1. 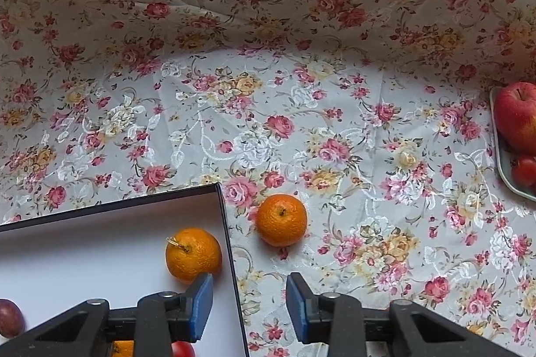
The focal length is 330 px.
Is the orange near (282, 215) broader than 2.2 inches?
no
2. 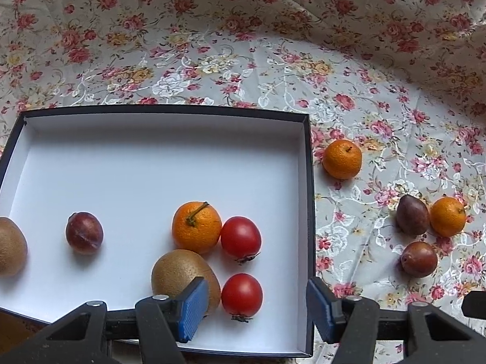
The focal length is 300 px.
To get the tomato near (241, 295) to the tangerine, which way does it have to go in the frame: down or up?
up
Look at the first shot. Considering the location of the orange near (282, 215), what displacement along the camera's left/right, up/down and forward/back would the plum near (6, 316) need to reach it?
9.8 inches right, then 3.7 inches up, then 0.8 inches forward
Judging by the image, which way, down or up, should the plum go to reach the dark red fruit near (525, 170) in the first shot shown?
up
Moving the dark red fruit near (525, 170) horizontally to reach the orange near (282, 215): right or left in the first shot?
left
